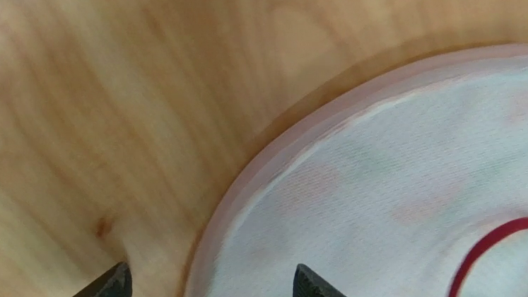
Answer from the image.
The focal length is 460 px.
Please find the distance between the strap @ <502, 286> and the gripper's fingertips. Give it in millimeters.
About 143 millimeters.
